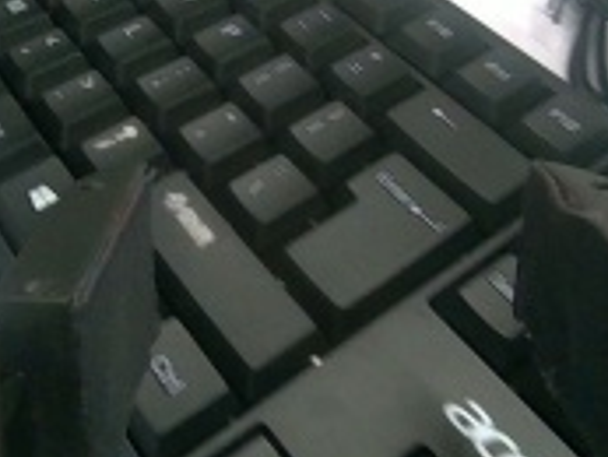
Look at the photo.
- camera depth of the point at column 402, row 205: 15 centimeters
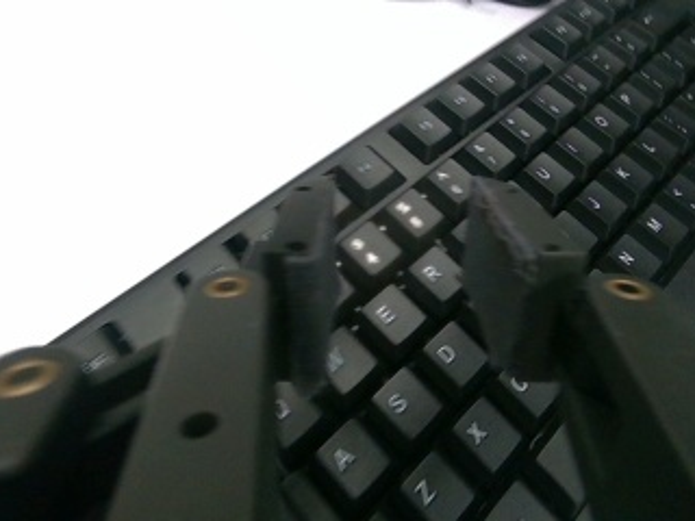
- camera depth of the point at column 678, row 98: 18 centimeters
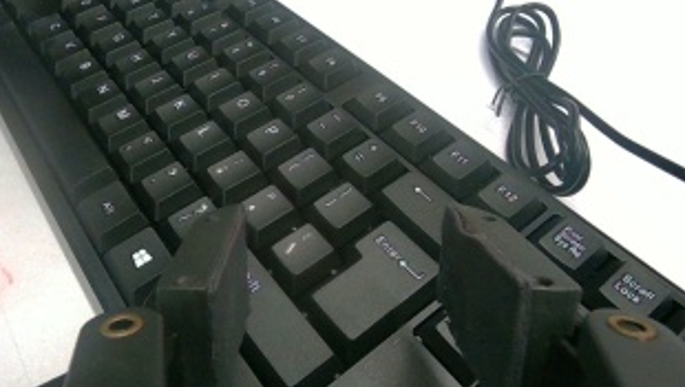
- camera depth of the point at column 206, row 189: 15 centimeters
